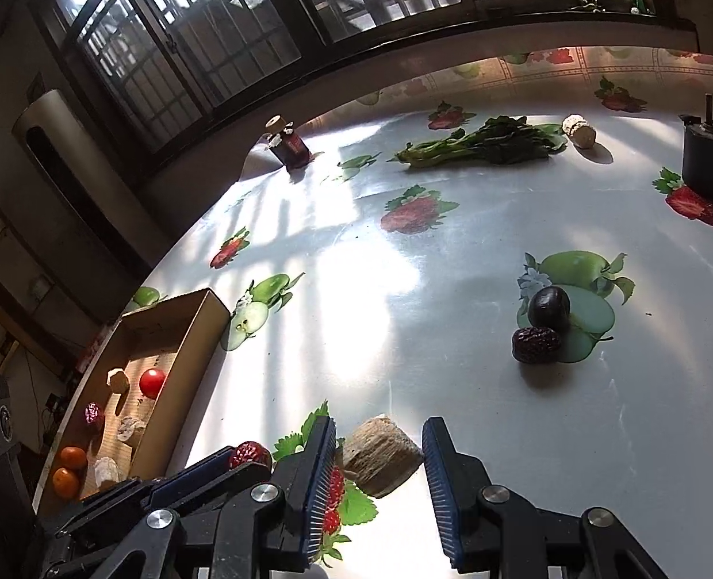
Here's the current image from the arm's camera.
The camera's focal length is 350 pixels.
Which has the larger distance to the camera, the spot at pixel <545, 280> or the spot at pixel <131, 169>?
spot at pixel <131, 169>
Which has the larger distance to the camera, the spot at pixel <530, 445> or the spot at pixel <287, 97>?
spot at pixel <287, 97>
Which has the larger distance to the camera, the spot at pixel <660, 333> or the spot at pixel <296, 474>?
spot at pixel <660, 333>
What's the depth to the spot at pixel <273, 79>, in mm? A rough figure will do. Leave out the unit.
1301
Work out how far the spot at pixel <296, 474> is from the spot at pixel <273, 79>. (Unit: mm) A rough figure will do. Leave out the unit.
1589
